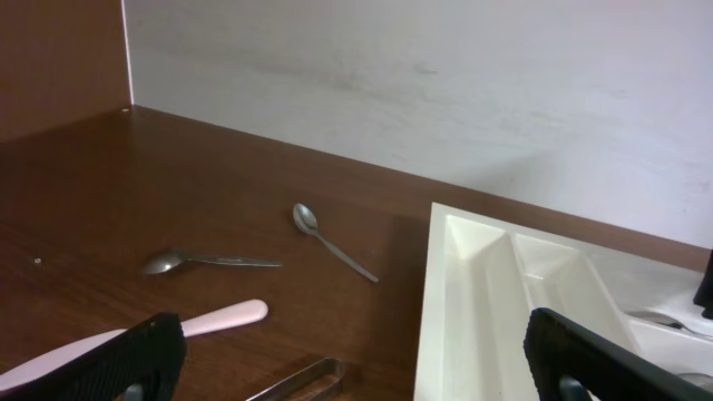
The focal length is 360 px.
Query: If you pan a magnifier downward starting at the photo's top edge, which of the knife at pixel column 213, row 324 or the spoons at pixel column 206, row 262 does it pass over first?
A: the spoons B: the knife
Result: A
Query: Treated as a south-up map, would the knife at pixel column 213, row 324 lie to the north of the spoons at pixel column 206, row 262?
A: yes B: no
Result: A
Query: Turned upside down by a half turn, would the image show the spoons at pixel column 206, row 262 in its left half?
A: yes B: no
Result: B
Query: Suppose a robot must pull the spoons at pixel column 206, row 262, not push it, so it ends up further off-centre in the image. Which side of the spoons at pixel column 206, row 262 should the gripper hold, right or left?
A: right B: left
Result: B
